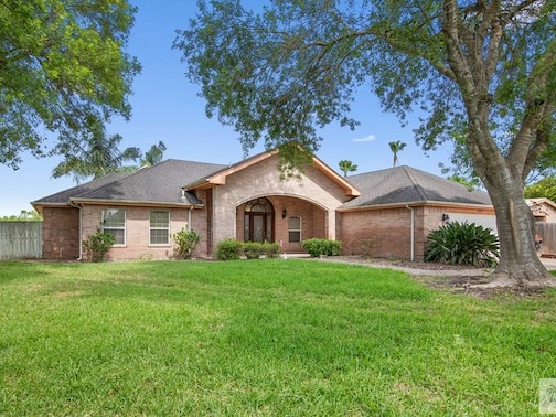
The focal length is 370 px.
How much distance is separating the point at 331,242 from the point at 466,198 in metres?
6.84

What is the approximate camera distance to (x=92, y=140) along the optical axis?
586 inches

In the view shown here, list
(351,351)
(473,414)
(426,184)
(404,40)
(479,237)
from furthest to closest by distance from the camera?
(426,184)
(479,237)
(404,40)
(351,351)
(473,414)

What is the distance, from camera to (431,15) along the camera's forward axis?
9035mm

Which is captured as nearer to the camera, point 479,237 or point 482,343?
point 482,343

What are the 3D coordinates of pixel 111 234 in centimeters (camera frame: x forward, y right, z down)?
(1633, -741, 116)

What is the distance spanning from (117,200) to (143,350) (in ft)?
43.6

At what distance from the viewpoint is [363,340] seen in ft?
15.0

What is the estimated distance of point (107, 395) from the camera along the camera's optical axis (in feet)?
10.2

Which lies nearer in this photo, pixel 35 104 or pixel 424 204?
pixel 35 104

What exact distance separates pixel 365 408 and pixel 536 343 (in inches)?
113

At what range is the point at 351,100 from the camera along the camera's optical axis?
12.6 meters

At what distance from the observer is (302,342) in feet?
14.7

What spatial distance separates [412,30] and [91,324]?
9.06 meters

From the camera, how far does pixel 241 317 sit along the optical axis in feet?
18.7

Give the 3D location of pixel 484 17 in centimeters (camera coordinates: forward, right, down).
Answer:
(978, 536, -497)

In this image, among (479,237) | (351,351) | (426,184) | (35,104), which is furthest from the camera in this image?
(426,184)

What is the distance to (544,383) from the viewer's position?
3413 millimetres

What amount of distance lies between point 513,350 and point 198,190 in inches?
640

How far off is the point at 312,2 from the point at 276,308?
26.6 ft

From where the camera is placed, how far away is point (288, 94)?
11677 mm

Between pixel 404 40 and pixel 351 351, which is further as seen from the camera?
pixel 404 40

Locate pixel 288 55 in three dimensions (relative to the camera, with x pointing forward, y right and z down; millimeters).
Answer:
(10856, 299, -4469)
